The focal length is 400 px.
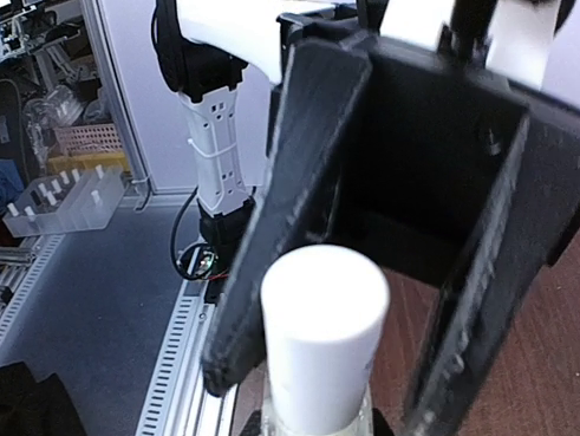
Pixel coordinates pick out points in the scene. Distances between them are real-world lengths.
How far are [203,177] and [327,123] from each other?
0.479m

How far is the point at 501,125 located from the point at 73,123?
1.036m

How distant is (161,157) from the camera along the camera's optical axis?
0.822m

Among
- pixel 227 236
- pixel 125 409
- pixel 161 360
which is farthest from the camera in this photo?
pixel 227 236

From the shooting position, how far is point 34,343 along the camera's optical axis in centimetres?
57.6

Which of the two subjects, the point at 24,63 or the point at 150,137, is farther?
the point at 24,63

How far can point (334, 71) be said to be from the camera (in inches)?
3.31

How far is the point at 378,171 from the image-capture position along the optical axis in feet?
0.366

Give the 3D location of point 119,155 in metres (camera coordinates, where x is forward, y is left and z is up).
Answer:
(0.891, 0.406, 0.148)

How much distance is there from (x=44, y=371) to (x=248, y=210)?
0.430 metres

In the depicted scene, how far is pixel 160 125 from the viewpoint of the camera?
2.538ft

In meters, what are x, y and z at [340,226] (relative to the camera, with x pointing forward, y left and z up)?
(0.128, -0.016, -0.003)

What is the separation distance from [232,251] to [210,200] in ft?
0.394

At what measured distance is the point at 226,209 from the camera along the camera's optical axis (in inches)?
22.51

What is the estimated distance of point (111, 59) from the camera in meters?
0.679

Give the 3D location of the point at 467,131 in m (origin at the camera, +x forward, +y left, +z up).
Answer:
(0.092, -0.044, 0.021)

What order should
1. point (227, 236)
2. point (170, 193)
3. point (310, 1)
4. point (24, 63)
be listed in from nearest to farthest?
1. point (310, 1)
2. point (227, 236)
3. point (170, 193)
4. point (24, 63)

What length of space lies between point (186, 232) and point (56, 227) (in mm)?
320

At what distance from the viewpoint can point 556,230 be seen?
6.2cm

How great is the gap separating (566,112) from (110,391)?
0.607 metres

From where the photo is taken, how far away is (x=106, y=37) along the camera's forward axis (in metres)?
0.651

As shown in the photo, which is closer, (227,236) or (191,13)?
(191,13)

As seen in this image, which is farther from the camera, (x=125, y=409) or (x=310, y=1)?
(x=125, y=409)
